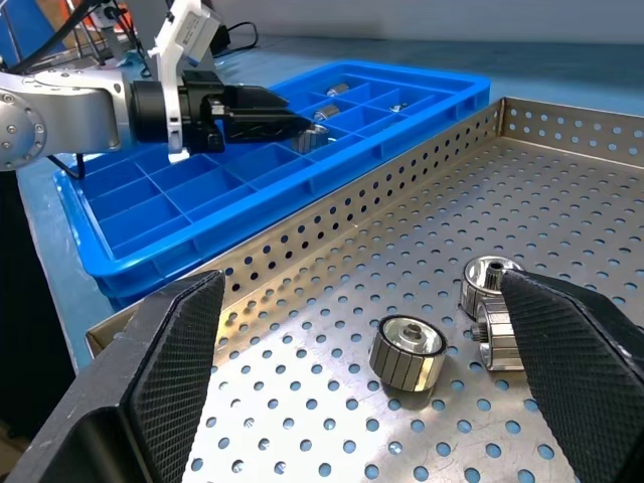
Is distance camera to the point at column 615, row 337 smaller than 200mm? yes
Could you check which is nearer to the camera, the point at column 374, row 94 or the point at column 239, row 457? the point at column 239, row 457
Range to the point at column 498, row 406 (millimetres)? 186mm
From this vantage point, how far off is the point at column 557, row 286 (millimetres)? 81mm
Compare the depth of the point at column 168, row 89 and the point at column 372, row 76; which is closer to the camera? the point at column 168, row 89
